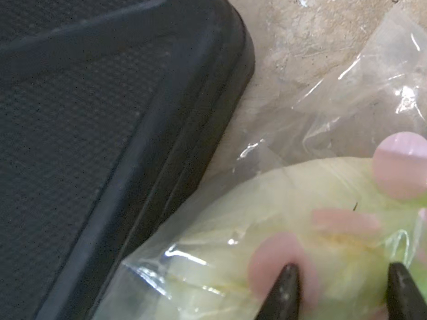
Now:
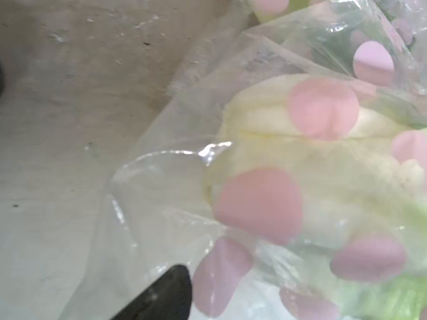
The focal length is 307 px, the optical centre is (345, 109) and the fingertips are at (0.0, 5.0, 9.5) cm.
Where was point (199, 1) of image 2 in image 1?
out of view
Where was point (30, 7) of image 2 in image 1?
out of view
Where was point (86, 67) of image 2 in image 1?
[329, 38]
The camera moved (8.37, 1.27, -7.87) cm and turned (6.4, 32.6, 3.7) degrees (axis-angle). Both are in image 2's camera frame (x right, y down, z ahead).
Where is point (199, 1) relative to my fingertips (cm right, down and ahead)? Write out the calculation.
Same point in image 1: out of view, so can't triangulate
Depth: about 27.7 cm
Right of the camera: about -13.2 cm
Down from the camera: about -9.2 cm
Offset = (right, down, depth) - fingertips = (-13.2, -9.2, 27.7) - (0.0, 5.0, 9.5) = (-13.2, -14.2, 18.2) cm
Between the fingers? no
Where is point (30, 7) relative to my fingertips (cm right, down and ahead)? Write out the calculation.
Same point in image 1: out of view, so can't triangulate
Depth: about 20.4 cm
Right of the camera: about -21.0 cm
Down from the camera: about -6.4 cm
Offset = (right, down, depth) - fingertips = (-21.0, -6.4, 20.4) - (0.0, 5.0, 9.5) = (-21.0, -11.4, 10.9) cm
Between the fingers? no
